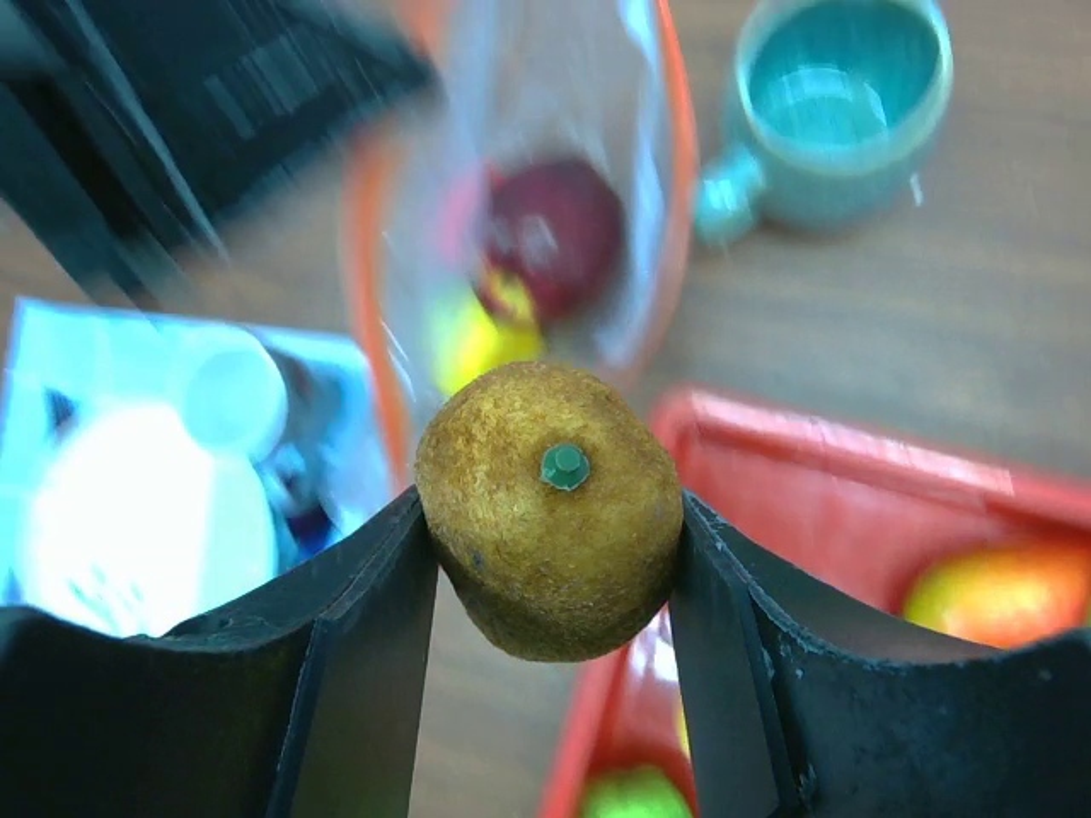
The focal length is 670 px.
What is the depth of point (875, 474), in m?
0.362
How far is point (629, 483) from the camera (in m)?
0.121
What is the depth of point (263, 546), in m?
0.436
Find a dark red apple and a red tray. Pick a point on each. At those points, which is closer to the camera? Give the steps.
Dark red apple: pixel (554, 237), depth: about 30.9 cm
Red tray: pixel (861, 506), depth: about 36.7 cm
Compare the depths: 30.9 < 36.7
Closer to the camera: dark red apple
